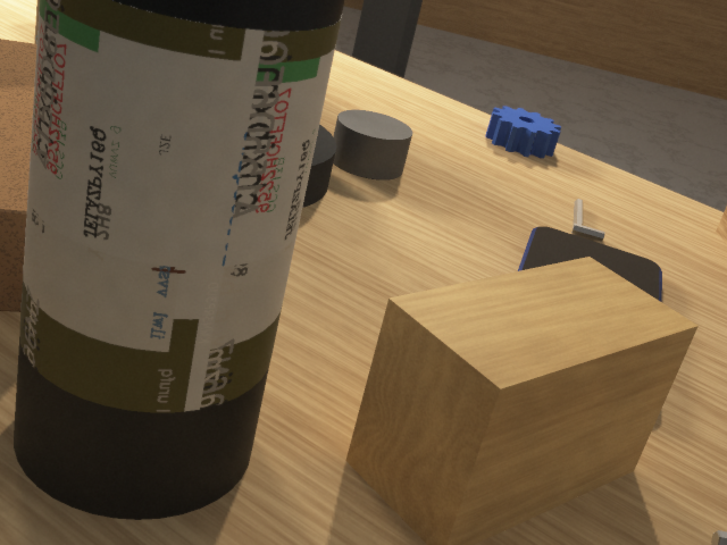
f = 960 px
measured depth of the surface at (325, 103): 26.1 inches
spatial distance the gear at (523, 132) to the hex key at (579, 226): 4.9 inches
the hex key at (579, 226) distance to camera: 21.7 inches
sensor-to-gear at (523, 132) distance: 25.8 inches
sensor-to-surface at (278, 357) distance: 14.8 inches
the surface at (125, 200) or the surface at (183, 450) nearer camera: The surface at (125, 200)
